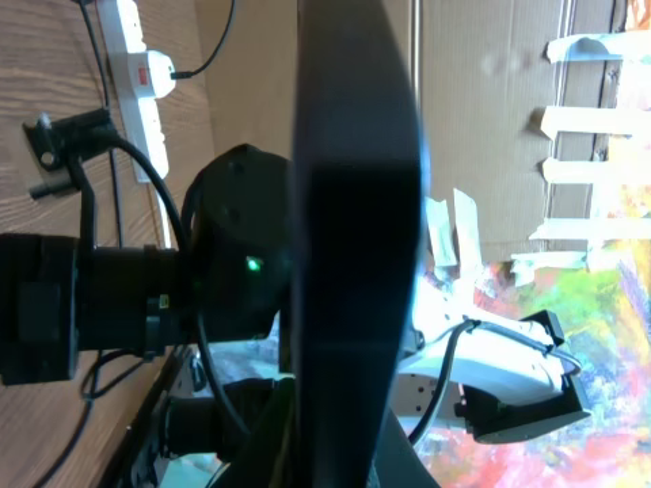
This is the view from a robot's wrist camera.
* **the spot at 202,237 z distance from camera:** 19.7cm
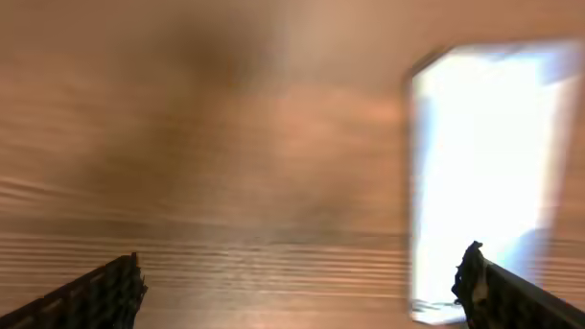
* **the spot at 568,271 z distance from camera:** 20.0cm
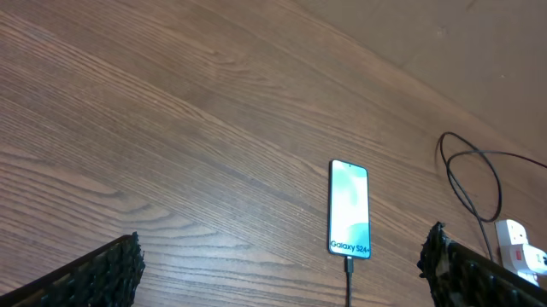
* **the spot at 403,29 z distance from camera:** 61.6cm
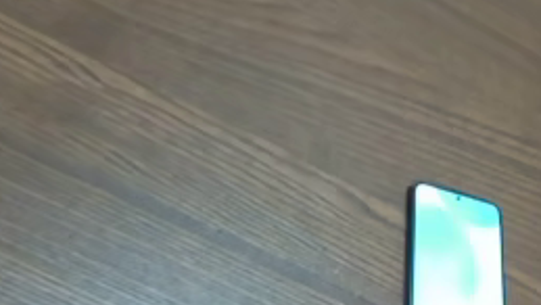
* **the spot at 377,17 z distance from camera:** 54.2cm
